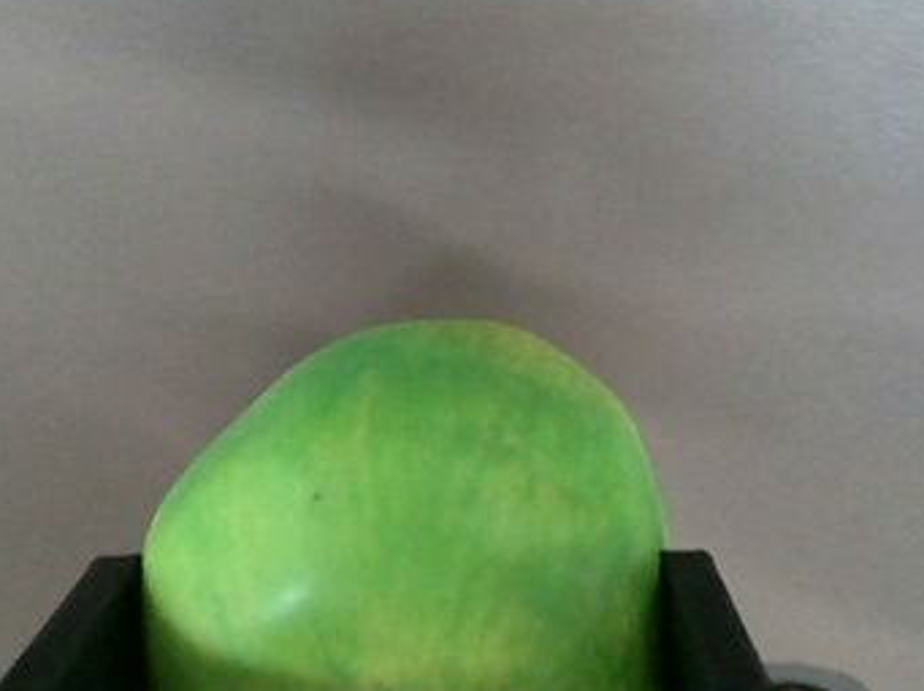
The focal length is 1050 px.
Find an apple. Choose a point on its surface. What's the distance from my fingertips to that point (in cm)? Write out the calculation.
Where the fingertips would meet: pixel (403, 586), depth: about 16.4 cm
Apple: pixel (402, 567), depth: about 12.1 cm
Ahead = object depth - fingertip depth = 12.1 - 16.4 = -4.3 cm
Right of the fingertips: about 0.3 cm
Down from the fingertips: about -1.8 cm
Straight-line distance = sqrt(ahead^2 + right^2 + down^2) = sqrt((-4.3)^2 + 0.3^2 + (-1.8)^2) = 4.7 cm
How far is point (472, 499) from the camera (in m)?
0.125
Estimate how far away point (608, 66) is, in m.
0.258
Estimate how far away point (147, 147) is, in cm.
28.9
